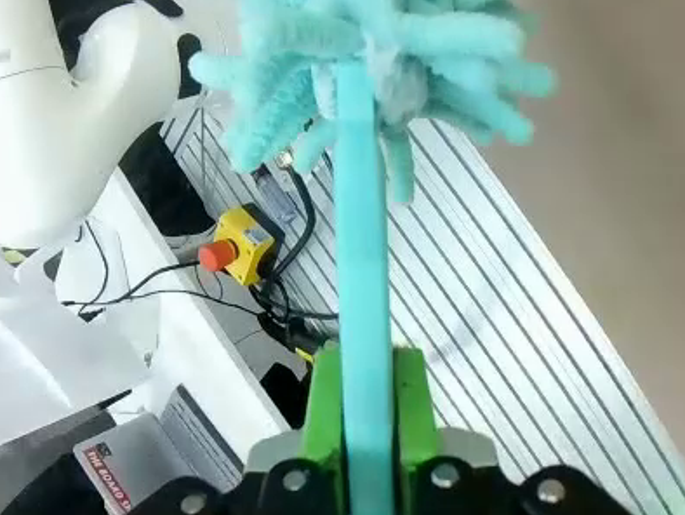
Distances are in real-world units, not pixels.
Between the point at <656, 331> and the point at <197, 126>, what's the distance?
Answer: I'd say 26.7 in.
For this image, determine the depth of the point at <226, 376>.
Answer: 33.6 in.
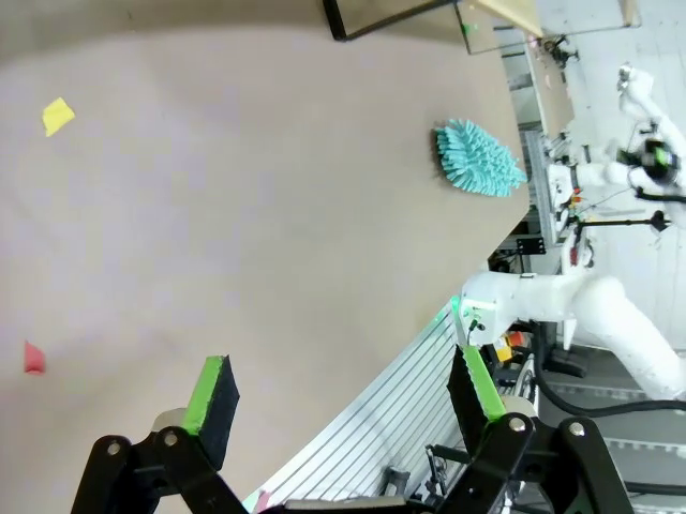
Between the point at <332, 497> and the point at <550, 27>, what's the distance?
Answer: I'd say 136.8 in.
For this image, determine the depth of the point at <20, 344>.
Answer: 7.4 in.
